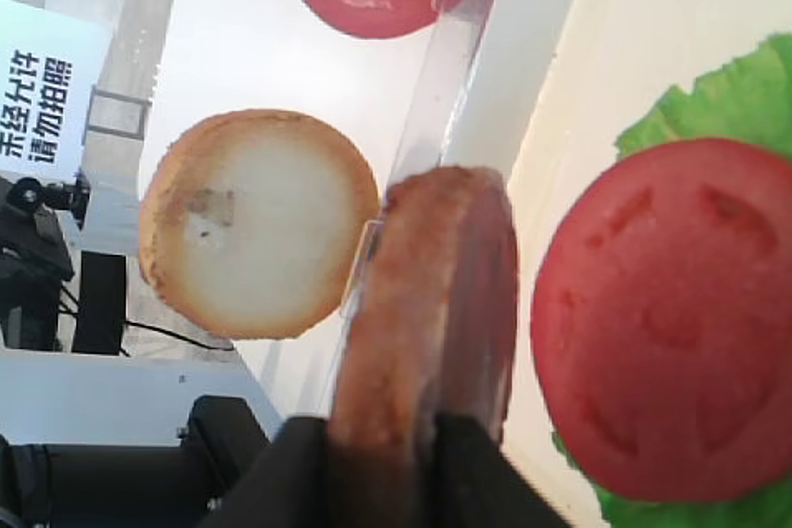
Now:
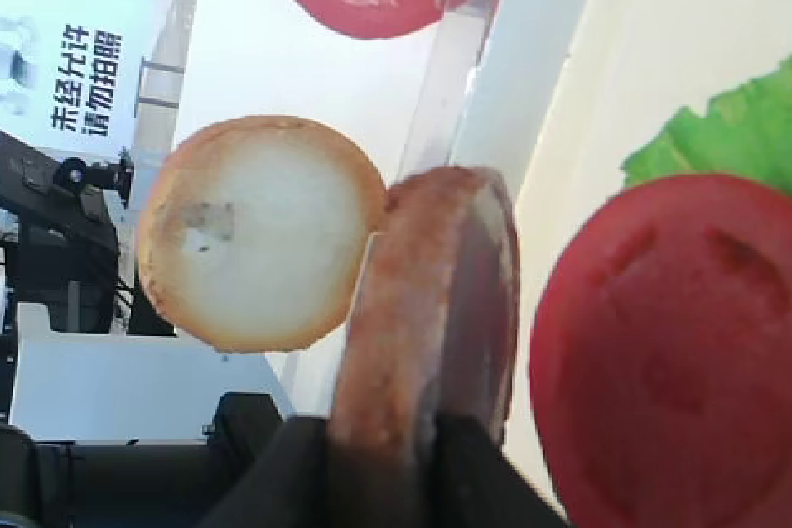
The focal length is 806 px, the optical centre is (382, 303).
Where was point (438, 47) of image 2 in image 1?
[432, 47]
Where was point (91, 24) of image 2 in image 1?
[41, 50]
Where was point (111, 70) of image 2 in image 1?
[61, 97]
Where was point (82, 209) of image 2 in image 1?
[35, 229]
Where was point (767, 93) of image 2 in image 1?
[748, 70]
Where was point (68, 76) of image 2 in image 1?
[16, 102]
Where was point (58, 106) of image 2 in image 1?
[4, 132]
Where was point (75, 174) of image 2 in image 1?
[30, 194]
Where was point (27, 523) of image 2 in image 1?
[6, 515]
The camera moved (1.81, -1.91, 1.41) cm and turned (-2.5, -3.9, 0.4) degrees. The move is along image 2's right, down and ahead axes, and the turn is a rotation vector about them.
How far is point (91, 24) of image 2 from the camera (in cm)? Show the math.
Same point in image 1: (41, 50)
Lens distortion: small
Without the rotation = (41, 50) rotated by (2.5, 3.9, -0.4) degrees = (98, 20)
Disparity in x = 98 - 91 = 7 px, too small to triangulate
Depth: about 268.2 cm
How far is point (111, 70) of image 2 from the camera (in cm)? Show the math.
Same point in image 1: (61, 97)
Lens distortion: small
Without the rotation = (61, 97) rotated by (2.5, 3.9, -0.4) degrees = (118, 67)
Disparity in x = 118 - 111 = 7 px, too small to triangulate
Depth: about 274.9 cm
